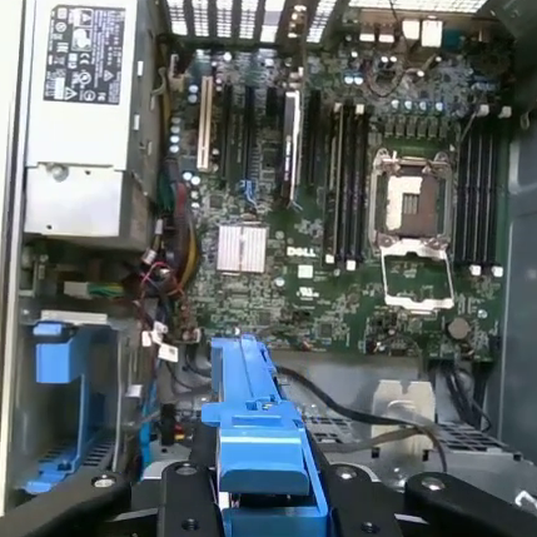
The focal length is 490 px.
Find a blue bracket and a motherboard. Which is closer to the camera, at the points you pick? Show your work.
Blue bracket: pixel (265, 457), depth: about 10.1 cm
Motherboard: pixel (343, 172), depth: about 45.8 cm
Compare the depths: 10.1 < 45.8
Closer: blue bracket
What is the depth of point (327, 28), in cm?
42.6
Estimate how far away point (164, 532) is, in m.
0.081
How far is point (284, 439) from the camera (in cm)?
10.6
